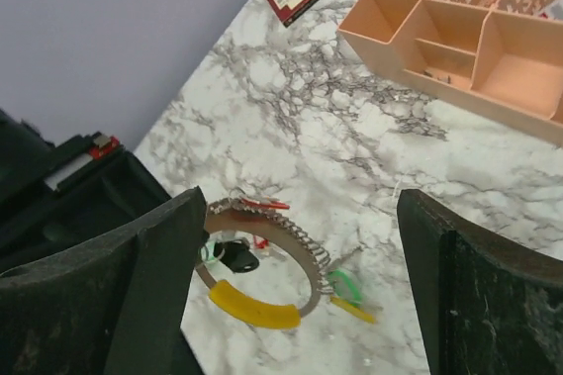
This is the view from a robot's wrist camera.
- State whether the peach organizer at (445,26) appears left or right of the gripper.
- right
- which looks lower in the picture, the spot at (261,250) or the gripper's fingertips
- the spot at (261,250)
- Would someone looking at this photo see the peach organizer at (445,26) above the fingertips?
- yes
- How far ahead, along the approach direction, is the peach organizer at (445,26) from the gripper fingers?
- 28.2cm
